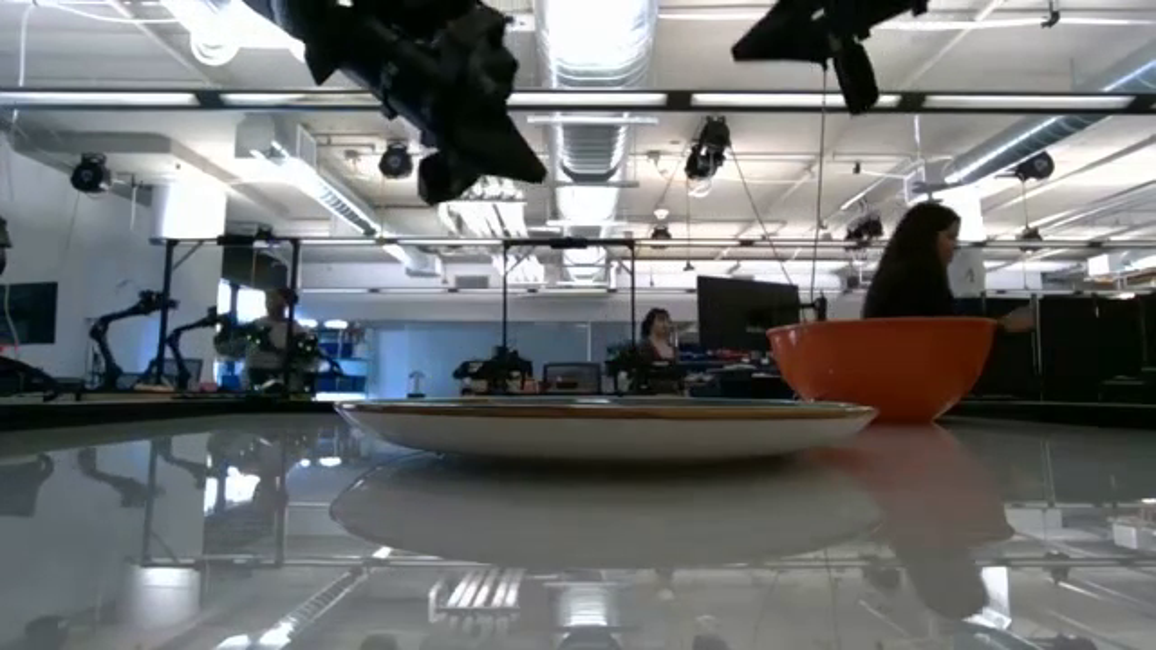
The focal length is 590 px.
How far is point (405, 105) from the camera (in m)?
0.479
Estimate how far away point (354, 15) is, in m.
0.477
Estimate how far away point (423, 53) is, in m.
0.479
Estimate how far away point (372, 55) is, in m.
0.472
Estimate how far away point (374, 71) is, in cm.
47.5
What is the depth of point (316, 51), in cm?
47.7
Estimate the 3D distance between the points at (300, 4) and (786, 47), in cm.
39.6
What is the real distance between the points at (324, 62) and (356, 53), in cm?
3.8
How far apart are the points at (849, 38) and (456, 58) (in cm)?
33.1
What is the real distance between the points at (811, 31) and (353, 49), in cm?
37.9
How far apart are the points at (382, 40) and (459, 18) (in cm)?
9.7
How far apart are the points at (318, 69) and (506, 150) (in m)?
0.175
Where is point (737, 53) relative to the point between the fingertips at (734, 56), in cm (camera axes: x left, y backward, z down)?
0.0, 1.0, 0.2
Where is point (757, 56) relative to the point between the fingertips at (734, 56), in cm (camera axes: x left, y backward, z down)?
-1.6, 1.5, 0.7
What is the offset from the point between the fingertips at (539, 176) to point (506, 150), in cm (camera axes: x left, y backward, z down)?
2.5, 1.5, -1.7
